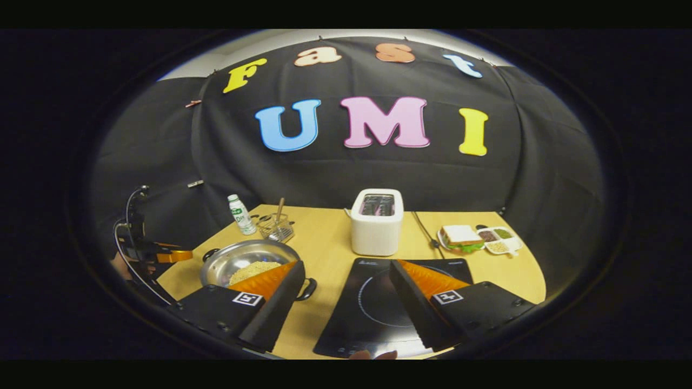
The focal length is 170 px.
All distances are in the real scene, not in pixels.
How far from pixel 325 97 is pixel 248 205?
30.92 inches

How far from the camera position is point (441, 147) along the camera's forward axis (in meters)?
0.573

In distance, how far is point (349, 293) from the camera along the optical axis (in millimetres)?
264

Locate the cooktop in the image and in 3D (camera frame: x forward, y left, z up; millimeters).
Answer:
[373,303], at (236, -48, -192)

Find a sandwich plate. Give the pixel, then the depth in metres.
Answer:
(459,237), 0.353 metres

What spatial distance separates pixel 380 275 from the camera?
0.300m

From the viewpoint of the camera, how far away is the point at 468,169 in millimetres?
585

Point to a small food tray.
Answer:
(494,240)

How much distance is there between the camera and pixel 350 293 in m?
0.265

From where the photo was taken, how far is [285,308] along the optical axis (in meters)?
0.083

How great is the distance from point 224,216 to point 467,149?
140.7 cm

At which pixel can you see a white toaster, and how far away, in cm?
(377,221), 33.6 cm

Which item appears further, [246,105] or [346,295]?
[246,105]

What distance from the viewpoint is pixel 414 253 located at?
0.386 metres

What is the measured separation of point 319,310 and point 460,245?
1.254 ft

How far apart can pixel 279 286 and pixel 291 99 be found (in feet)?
2.745

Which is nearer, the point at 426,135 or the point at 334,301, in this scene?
the point at 334,301

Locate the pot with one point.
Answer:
(238, 258)

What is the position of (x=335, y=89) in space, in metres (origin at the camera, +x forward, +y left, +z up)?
(0.535, 0.046, 0.604)

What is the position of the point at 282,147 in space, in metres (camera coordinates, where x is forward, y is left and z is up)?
(0.711, 0.315, 0.338)

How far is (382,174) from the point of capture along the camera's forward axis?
2.308 feet
